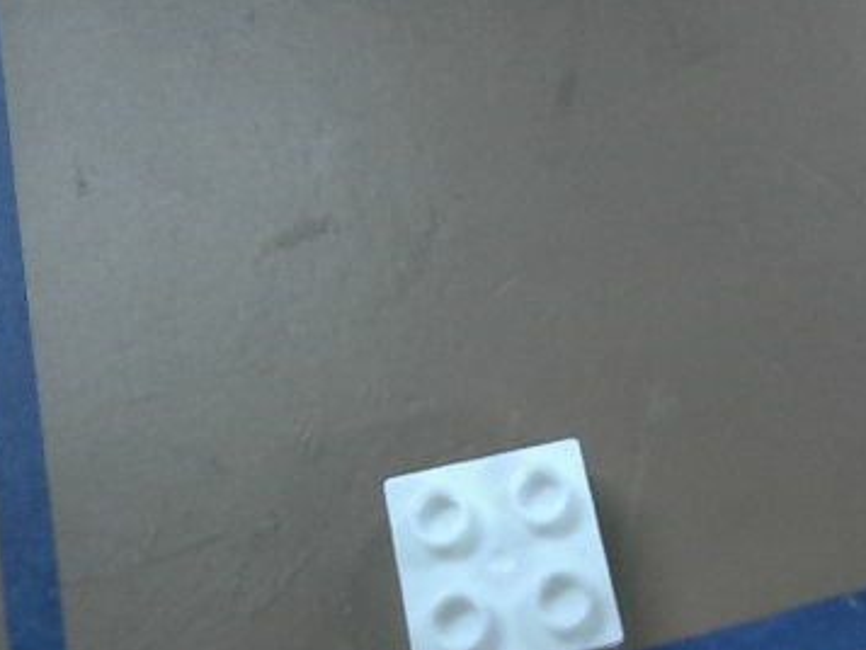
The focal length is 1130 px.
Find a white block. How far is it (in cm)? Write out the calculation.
Location: (496, 537)
Edge pixels: (402, 584), (601, 539)
Apparent size = sqrt((601 - 402)^2 + (584 - 539)^2) = 204 px
Physical size: about 3.1 cm
Depth = focal length * physical size / apparent size = 1130 * 3.1 / 204 = 17.2 cm
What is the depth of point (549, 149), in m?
0.21
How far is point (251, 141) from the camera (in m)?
0.21
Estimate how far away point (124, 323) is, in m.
0.20
